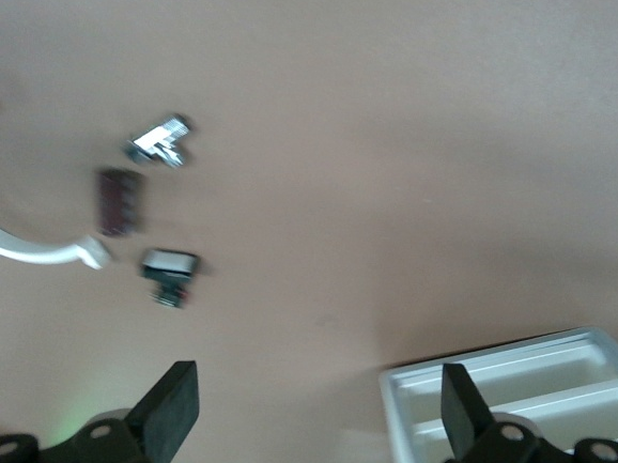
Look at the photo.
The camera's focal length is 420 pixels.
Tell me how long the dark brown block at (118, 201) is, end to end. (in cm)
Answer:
6.4
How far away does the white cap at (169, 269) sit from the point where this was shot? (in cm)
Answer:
41.0
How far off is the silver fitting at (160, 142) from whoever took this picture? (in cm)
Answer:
36.9
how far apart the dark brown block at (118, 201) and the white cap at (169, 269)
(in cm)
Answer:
8.0
